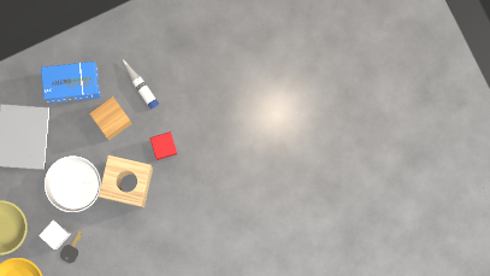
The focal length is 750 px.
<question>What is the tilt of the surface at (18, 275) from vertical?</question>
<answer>90°</answer>
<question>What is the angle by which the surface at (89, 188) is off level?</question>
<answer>1°</answer>
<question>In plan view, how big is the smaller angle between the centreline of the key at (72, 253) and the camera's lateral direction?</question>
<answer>62°</answer>
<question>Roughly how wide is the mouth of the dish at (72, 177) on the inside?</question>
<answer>3.2 in</answer>
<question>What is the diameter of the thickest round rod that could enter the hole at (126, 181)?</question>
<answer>1.2 in</answer>
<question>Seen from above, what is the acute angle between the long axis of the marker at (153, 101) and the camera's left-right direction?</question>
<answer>55°</answer>
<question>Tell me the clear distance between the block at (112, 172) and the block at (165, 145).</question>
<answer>0.5 in</answer>
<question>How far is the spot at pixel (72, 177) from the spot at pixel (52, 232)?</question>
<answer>3.5 in</answer>
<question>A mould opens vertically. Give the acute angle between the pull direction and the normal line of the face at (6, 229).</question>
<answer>0°</answer>
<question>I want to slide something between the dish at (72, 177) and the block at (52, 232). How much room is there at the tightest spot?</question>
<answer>0.7 in</answer>
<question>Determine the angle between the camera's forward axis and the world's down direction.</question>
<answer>8°</answer>
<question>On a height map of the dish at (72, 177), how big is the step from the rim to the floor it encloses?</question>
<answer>0.7 in</answer>
